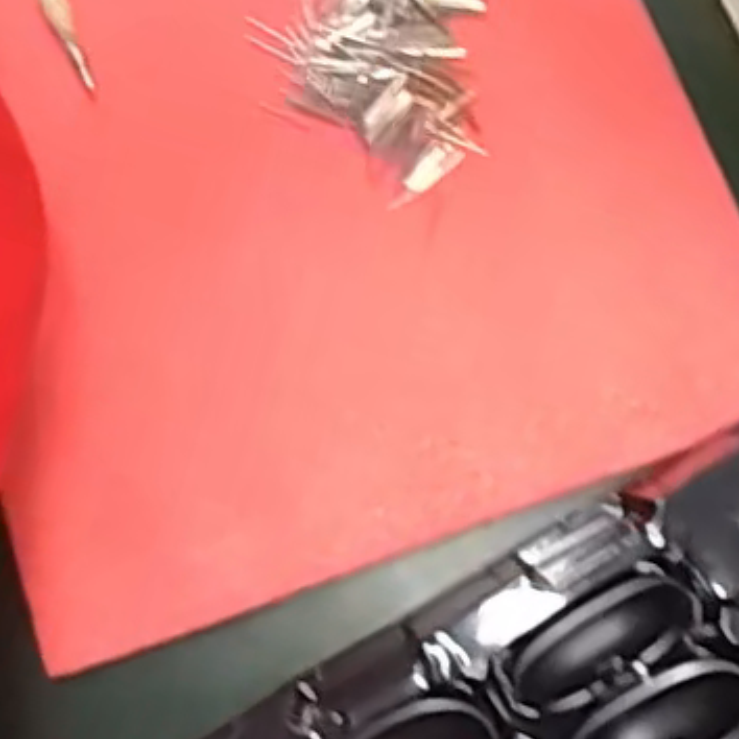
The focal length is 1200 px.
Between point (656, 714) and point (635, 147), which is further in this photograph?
point (635, 147)

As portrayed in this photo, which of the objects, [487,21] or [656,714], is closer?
[656,714]

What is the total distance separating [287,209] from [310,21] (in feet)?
0.225

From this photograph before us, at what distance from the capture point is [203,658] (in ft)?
1.288

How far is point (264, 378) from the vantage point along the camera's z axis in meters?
0.411

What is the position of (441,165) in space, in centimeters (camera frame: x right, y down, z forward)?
(2.5, -7.1, 41.7)

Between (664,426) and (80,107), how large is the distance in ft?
0.757

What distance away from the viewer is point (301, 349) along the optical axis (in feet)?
1.349

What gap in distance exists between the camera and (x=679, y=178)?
411 millimetres

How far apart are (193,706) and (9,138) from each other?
0.630 feet

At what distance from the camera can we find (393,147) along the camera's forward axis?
419 millimetres

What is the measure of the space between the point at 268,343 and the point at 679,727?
0.592 ft

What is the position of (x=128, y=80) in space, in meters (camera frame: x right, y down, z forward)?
(-0.085, -0.103, 0.425)

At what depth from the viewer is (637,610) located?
36.9 cm

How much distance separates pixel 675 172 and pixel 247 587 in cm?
20.2

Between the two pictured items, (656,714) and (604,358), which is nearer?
(656,714)

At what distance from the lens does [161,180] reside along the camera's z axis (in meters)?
0.423

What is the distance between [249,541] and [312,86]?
160 mm

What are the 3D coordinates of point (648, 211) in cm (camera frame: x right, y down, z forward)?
(9.6, -5.4, 41.0)

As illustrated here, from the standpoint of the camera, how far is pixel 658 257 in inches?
16.01

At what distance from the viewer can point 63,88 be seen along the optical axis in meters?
0.424
